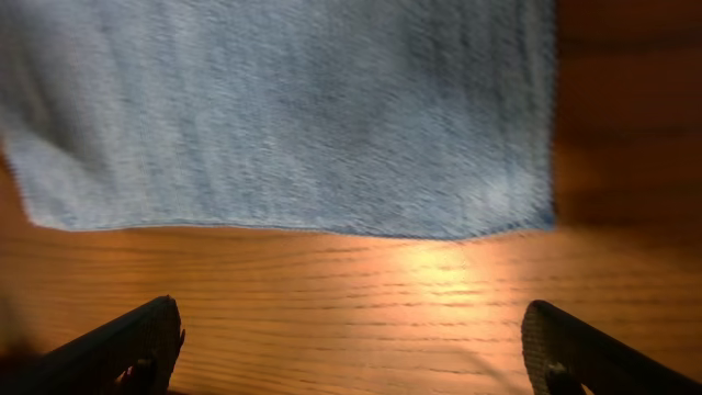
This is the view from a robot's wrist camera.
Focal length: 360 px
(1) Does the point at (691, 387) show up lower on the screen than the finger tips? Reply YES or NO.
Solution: YES
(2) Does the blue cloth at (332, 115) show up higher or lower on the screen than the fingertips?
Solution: higher
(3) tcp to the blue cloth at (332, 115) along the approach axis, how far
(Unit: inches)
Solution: 2.4 in
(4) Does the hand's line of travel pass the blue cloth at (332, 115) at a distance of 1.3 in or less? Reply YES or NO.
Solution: NO
